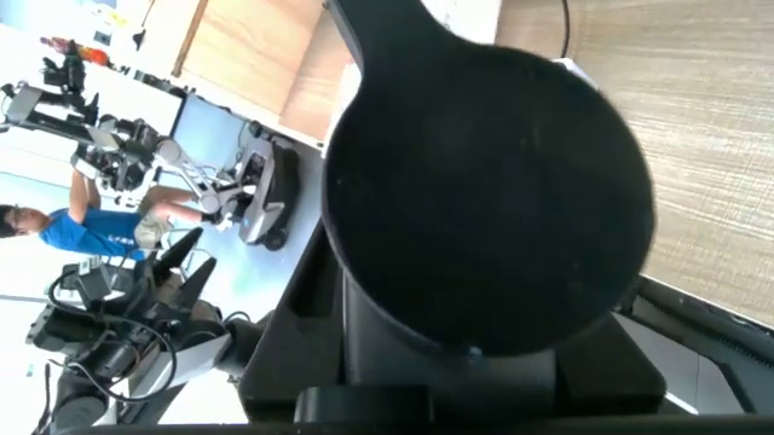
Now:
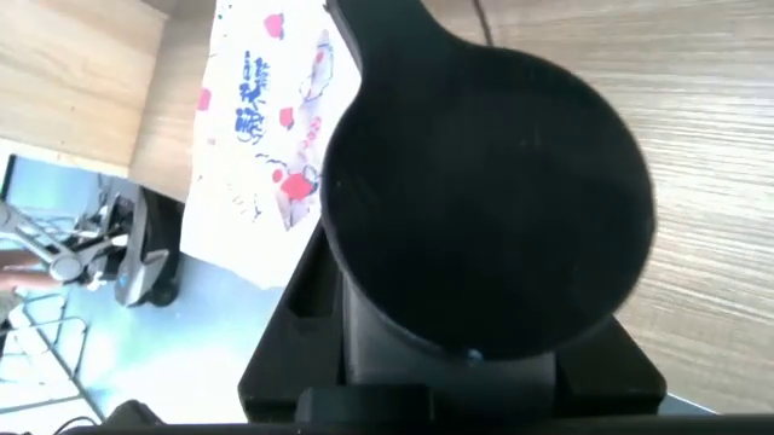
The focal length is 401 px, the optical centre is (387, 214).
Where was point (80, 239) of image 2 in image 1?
[218, 185]
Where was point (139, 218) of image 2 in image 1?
[267, 173]
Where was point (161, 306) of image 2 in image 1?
[271, 250]
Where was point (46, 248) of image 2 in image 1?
[198, 185]
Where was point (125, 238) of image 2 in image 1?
[253, 188]
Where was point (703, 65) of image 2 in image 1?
[725, 41]
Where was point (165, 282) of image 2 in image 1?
[277, 230]
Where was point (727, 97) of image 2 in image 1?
[736, 64]
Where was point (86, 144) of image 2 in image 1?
[255, 93]
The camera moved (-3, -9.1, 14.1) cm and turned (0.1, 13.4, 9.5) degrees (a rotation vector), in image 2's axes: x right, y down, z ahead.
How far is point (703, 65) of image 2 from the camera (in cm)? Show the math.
In image 1: (725, 41)
Lens distortion: small
Corrected for the turn = (725, 41) rotated by (-0.1, -13.4, -9.5) degrees = (562, 27)
Parallax in x = 562 − 703 = -141 px
Pixels from centre = 562 − 387 = 175 px
Depth = (focal length × move right − pixels from centre × move ahead) / parallax = (401 × (-3) − 175 × 14.1) / (-141) = (-1203 − 2467.5) / (-141) = -3670.5 / (-141) = 26.0 cm
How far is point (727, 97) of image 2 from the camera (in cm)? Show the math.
In image 1: (736, 64)
Lens distortion: small
Corrected for the turn = (736, 64) rotated by (-0.1, -13.4, -9.5) degrees = (574, 46)
Parallax in x = 574 − 727 = -153 px
Pixels from centre = 574 − 387 = 187 px
Depth = (focal length × move right − pixels from centre × move ahead) / parallax = (401 × (-3) − 187 × 14.1) / (-153) = (-1203 − 2636.7) / (-153) = -3839.7 / (-153) = 25.1 cm
